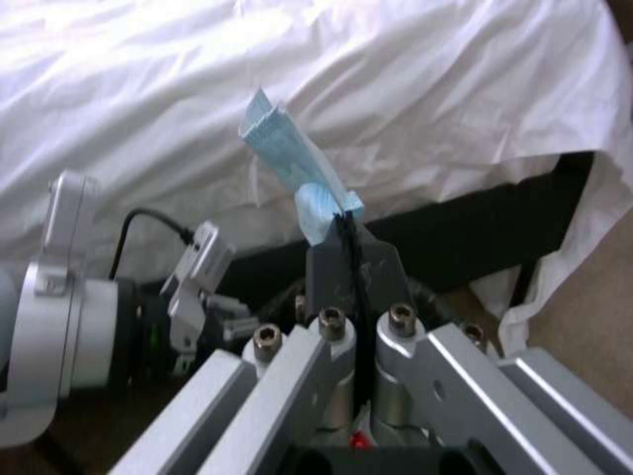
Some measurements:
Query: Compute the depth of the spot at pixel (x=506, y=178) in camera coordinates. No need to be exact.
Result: Measured from the camera, the spot at pixel (x=506, y=178) is 0.47m away.
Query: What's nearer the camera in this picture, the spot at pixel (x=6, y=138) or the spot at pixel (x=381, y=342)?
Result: The spot at pixel (x=6, y=138) and the spot at pixel (x=381, y=342) differ in depth, and the closer of them is the spot at pixel (x=381, y=342).
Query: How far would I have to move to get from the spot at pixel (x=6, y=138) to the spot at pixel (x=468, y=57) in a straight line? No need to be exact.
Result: The direct distance between the spot at pixel (x=6, y=138) and the spot at pixel (x=468, y=57) works out to 0.54m.
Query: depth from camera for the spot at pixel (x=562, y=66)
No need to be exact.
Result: The spot at pixel (x=562, y=66) has a depth from the camera of 0.43m.
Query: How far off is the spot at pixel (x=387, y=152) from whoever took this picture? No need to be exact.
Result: The spot at pixel (x=387, y=152) has a depth from the camera of 0.43m.
